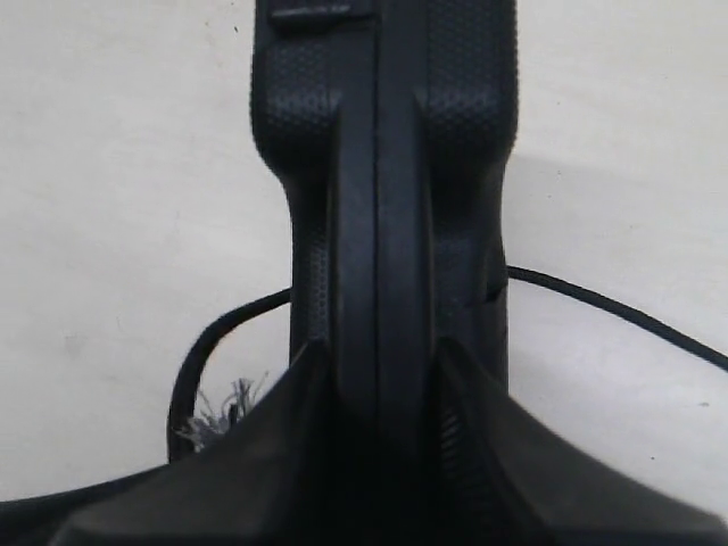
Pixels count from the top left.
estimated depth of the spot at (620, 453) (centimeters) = 28.0
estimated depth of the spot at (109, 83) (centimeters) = 40.5
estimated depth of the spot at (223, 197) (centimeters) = 36.4
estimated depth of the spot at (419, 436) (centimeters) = 10.0
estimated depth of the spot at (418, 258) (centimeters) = 10.4
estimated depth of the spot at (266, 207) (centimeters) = 35.6
